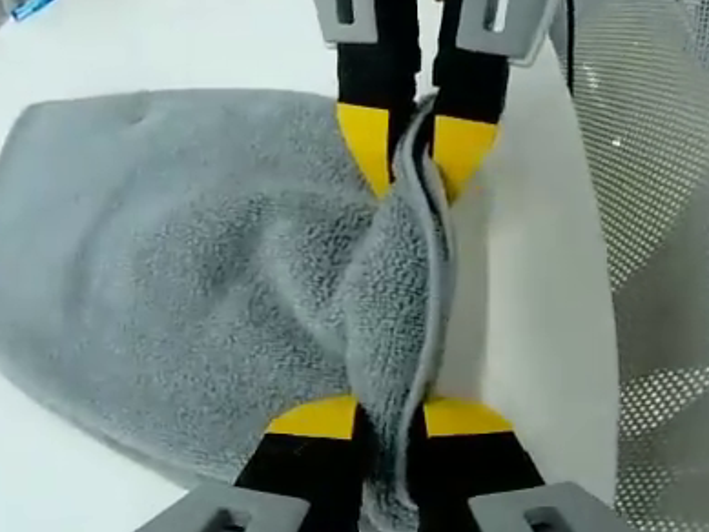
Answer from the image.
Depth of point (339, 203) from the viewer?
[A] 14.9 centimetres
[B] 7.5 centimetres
A
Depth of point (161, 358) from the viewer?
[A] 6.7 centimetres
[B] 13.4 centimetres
B
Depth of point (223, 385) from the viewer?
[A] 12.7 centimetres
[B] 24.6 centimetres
A
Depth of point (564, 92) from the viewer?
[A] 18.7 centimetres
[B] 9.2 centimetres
A
